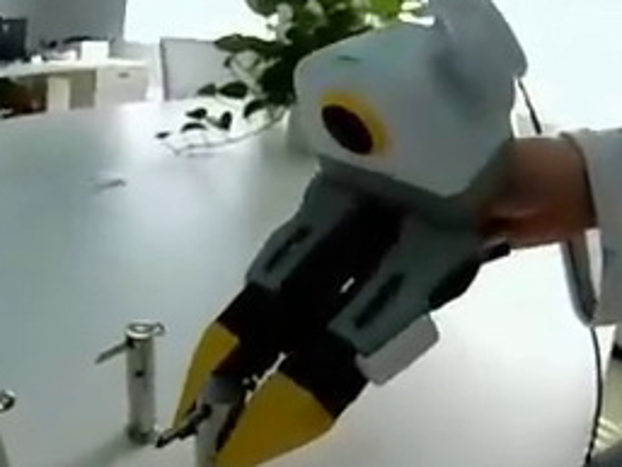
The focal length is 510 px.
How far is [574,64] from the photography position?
2090mm

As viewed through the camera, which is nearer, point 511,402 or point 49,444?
point 49,444

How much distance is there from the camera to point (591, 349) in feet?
1.372

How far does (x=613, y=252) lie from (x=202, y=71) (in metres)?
1.716

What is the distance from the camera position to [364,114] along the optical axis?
173 millimetres

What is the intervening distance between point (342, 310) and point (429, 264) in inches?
1.47

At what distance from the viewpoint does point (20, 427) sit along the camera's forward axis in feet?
0.720

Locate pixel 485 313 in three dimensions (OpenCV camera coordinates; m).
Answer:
(0.158, 0.067, 0.442)

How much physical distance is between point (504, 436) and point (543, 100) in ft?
7.600

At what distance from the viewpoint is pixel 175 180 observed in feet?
2.161

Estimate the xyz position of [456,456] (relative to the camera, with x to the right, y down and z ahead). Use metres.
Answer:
(0.084, 0.121, 0.260)

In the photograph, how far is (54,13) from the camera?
4569mm

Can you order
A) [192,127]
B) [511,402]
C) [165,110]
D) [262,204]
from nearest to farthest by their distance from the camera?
[511,402], [262,204], [192,127], [165,110]

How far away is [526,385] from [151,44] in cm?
412.4

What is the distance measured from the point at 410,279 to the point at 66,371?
206 mm

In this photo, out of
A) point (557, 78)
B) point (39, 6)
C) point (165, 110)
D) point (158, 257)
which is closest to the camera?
point (158, 257)

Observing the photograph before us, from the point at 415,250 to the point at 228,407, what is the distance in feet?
0.303

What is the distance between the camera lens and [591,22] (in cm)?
198.7

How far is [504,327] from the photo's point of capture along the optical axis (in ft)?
1.386

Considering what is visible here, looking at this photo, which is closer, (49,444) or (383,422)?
(49,444)

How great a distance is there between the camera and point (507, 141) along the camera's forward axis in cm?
18.7

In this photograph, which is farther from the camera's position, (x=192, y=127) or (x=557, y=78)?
(x=557, y=78)

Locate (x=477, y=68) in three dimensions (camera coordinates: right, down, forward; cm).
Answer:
(5.6, -5.7, 16.1)
